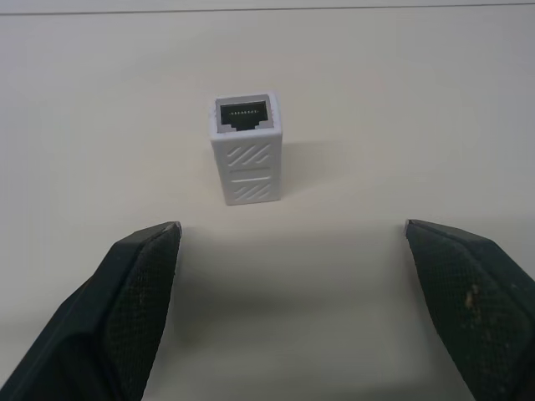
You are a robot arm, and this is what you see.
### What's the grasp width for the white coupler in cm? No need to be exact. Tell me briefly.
The breadth of the white coupler is about 2cm.

